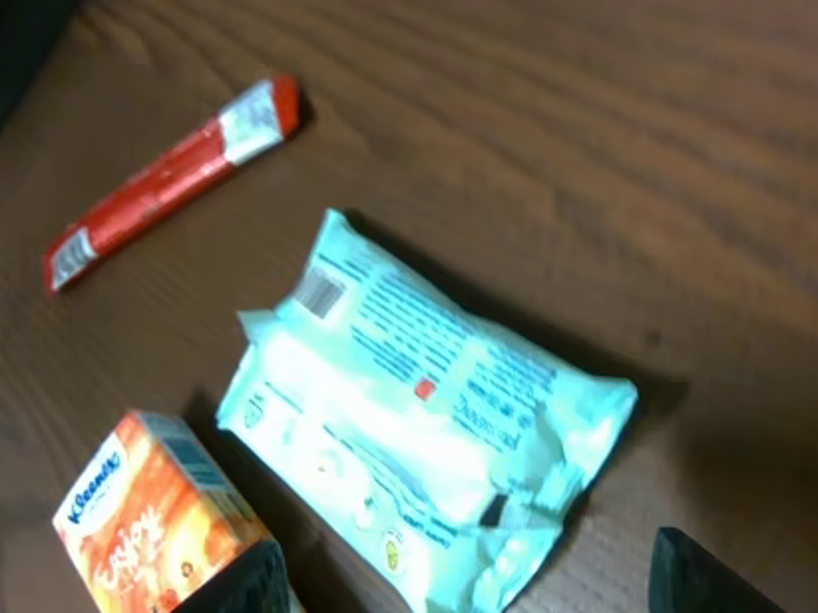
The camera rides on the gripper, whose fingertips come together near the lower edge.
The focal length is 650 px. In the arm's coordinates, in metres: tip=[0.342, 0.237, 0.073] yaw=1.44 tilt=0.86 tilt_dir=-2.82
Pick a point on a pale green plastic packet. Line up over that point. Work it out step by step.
Pale green plastic packet: at (434, 430)
Going straight down, the gripper lands at: (599, 584)
Gap right in the image ~ -0.034 m
Gap up in the image ~ 0.037 m
Image right, in the arm's axes = (cos(yaw), sin(yaw)) = (cos(1.44), sin(1.44)) = (0.130, 0.991)
Image up, in the arm's axes = (-sin(yaw), cos(yaw)) = (-0.991, 0.130)
Move = gap right * image right + gap up * image up = -0.034 * (0.130, 0.991) + 0.037 * (-0.991, 0.130) = (-0.041, -0.029) m
Target = tip + move = (0.342, 0.237) + (-0.041, -0.029) = (0.301, 0.208) m
Length of the move = sqrt((-0.041)**2 + (-0.029)**2) = 0.050 m
Lined up before moving (within 0.02 m)? 0.050 >= 0.02, so no
